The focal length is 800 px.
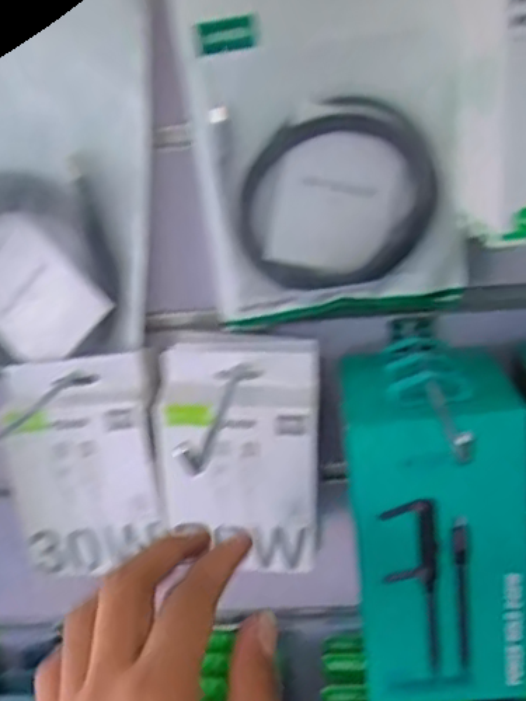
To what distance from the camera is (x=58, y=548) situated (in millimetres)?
447

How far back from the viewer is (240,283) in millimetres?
424

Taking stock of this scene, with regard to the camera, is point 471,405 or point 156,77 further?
point 156,77

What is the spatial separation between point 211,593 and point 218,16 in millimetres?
264

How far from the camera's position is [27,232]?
0.429 meters

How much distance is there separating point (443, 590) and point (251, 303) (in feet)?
0.570

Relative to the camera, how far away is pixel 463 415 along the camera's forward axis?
0.352 m

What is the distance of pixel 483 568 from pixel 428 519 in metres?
0.037

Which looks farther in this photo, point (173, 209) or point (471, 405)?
point (173, 209)

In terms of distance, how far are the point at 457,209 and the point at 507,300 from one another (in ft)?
0.294

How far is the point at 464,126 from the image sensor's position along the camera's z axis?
1.231ft

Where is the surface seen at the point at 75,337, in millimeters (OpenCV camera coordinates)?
(-103, -7, 438)

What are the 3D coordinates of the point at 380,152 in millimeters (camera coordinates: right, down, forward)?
(59, -99, 403)

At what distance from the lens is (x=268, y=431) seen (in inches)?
15.88

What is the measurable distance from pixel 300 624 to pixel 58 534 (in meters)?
0.176

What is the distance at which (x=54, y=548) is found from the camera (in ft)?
1.466

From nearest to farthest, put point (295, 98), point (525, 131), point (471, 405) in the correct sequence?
1. point (525, 131)
2. point (471, 405)
3. point (295, 98)

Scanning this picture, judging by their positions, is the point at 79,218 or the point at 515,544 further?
the point at 79,218

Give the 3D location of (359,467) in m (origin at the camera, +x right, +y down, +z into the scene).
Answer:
(0.044, 0.054, 0.366)

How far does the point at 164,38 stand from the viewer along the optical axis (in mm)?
389

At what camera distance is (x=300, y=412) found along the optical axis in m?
0.399

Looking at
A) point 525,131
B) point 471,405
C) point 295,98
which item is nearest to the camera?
point 525,131

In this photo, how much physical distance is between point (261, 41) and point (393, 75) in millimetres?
65
